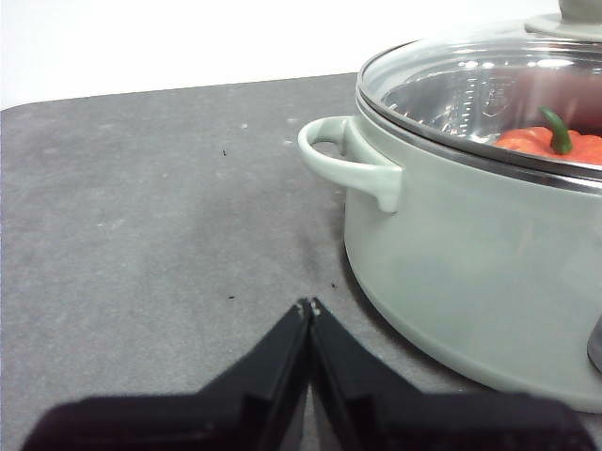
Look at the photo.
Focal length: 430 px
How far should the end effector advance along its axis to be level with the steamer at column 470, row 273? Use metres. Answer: Approximately 0.053 m
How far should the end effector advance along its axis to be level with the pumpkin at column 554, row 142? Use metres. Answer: Approximately 0.127 m
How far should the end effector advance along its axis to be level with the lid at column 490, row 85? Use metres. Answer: Approximately 0.224 m
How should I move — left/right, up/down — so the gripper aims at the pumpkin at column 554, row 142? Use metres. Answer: Right: 0.138 m, up: 0.032 m
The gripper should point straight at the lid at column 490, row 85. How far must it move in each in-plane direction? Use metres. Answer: Right: 0.137 m, up: 0.058 m
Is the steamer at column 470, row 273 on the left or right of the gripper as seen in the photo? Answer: Right
